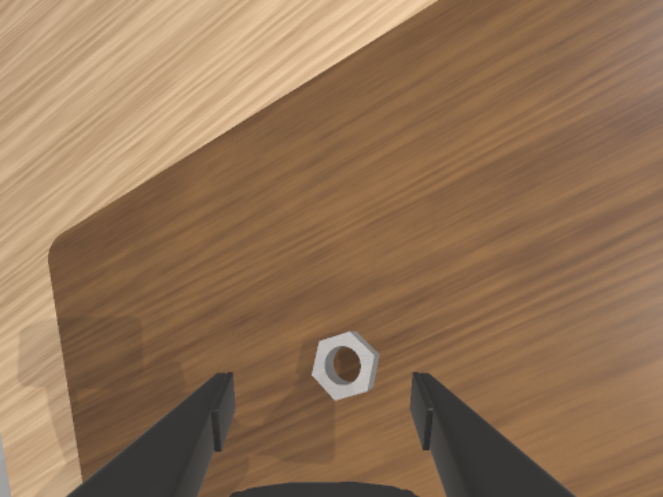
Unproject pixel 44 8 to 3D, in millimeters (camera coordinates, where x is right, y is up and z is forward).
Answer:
(-308, 257, 395)

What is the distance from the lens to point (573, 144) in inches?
8.11

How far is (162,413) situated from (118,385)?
0.043m

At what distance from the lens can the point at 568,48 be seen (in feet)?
0.718

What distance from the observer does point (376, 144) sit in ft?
0.795

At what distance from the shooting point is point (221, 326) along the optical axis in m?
0.246

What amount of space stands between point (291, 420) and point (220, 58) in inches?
11.05

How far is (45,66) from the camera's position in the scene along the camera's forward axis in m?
0.371

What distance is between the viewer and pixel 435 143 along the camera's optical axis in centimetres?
23.0

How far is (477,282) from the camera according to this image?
205 millimetres

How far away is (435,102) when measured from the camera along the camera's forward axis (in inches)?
9.31

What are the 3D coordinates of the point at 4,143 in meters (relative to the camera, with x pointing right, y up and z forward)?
(-0.320, 0.103, 0.362)

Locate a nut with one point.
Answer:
[328, 370]

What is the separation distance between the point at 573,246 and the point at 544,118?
0.255 ft

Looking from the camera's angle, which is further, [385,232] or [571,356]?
[385,232]

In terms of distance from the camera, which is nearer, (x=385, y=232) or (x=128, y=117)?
(x=385, y=232)

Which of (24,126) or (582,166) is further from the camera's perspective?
(24,126)

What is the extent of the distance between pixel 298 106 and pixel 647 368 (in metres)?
0.256
